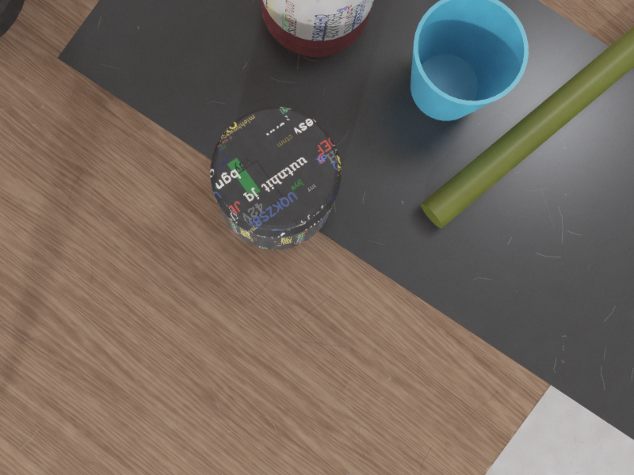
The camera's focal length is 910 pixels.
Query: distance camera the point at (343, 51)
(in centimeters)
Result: 73.0 cm
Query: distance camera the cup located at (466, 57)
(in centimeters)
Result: 72.5 cm
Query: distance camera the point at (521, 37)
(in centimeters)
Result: 64.1 cm
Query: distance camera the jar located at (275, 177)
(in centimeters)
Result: 60.2 cm
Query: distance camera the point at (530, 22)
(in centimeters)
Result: 74.0 cm
